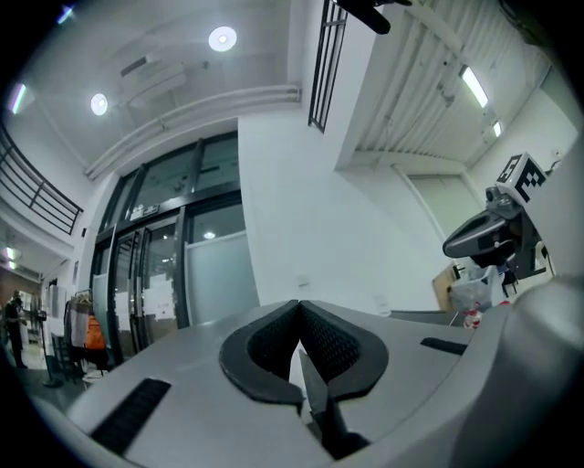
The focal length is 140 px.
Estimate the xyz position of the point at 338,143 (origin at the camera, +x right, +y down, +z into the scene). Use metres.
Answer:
(0.500, -1.045, 1.427)

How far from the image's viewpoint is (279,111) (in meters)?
2.477

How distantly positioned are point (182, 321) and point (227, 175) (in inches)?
85.73

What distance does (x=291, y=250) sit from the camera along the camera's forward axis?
3.991 feet

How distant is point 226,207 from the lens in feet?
5.999

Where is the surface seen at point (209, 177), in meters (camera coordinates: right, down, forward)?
(-1.494, -0.956, 2.086)

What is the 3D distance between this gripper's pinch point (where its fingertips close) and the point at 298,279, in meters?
1.062

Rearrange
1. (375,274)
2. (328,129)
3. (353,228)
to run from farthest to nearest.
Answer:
(328,129) > (353,228) > (375,274)

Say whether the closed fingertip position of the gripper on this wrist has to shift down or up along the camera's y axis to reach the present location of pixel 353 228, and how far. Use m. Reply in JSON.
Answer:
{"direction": "up", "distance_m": 0.102}

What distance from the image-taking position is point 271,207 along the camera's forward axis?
138.5cm

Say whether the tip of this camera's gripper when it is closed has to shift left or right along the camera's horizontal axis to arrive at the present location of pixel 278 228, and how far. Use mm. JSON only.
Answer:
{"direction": "left", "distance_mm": 166}

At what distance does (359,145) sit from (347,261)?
5.549 ft

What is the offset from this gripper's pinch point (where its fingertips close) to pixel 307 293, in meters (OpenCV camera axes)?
(0.094, 0.446, 0.964)

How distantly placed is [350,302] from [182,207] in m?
2.336

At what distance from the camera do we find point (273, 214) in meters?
1.353

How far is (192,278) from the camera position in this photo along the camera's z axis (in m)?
1.350

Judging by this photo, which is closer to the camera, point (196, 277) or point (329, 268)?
point (329, 268)

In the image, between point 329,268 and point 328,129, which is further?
point 328,129

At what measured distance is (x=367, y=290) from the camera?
1099 millimetres

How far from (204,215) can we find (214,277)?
0.936 metres

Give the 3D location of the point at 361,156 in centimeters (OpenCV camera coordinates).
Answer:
(96.1, -110.5, 175.2)

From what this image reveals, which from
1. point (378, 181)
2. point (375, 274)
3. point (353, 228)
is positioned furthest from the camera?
point (378, 181)

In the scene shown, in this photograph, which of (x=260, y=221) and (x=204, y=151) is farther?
(x=204, y=151)

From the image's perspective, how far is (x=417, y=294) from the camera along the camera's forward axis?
3.531 ft

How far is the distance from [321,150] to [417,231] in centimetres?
171.5

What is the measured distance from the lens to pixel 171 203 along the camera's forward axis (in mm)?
1627

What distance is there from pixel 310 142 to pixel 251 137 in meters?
0.966
